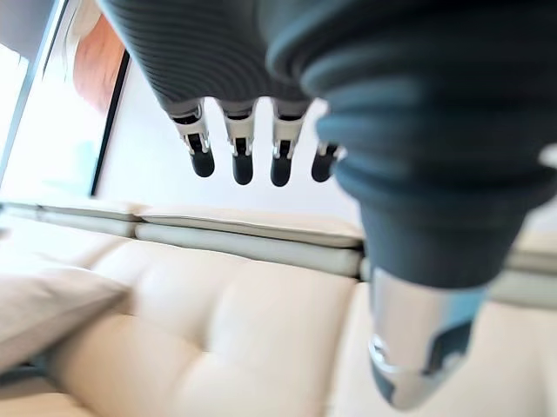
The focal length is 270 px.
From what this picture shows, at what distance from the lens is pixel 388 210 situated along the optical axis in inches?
2.42

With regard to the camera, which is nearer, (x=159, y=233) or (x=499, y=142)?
(x=499, y=142)

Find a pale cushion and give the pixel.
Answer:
(48, 304)

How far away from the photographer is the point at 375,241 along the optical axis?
7.0 cm

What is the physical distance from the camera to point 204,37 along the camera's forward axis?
3.05 inches

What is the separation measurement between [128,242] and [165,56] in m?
0.84

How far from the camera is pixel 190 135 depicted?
0.15m

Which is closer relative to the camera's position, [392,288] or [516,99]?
[516,99]

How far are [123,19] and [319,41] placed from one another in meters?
0.06

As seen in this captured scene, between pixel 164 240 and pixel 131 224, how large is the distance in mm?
158

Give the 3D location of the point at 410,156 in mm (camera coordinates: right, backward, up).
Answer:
(25, -54, 13)

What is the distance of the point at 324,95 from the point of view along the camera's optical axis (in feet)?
0.21

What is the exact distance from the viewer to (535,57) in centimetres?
4.2

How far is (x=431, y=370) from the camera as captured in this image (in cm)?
7.9

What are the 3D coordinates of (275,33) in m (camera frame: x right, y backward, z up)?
(-0.002, -0.064, 0.045)

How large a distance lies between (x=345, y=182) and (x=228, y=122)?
11.2 cm

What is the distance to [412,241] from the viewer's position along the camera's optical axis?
0.06 meters

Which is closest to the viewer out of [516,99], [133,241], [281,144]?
[516,99]
